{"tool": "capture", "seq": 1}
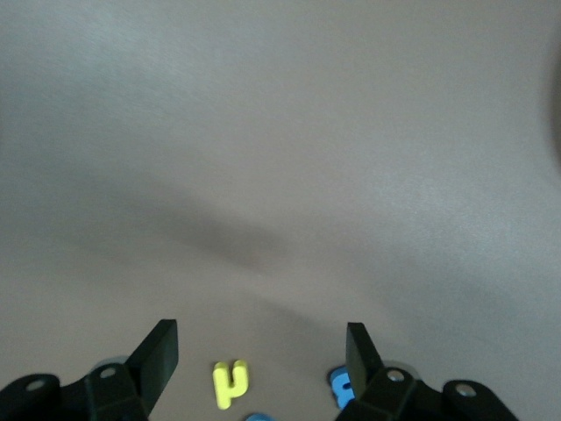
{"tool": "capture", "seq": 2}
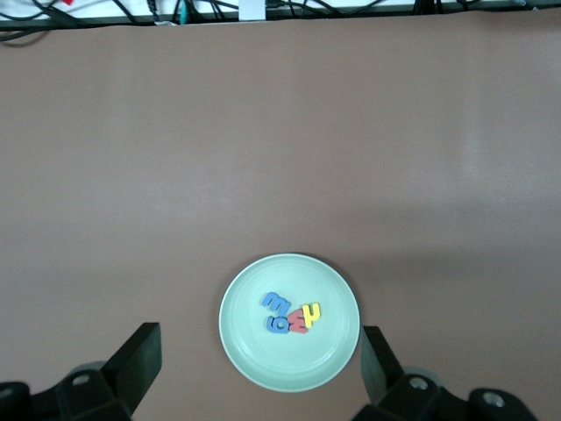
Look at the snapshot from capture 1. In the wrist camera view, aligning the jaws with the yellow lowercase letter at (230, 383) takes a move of 29 mm left and 71 mm down.
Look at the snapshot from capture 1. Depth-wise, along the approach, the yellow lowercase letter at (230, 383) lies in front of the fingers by 81 mm.
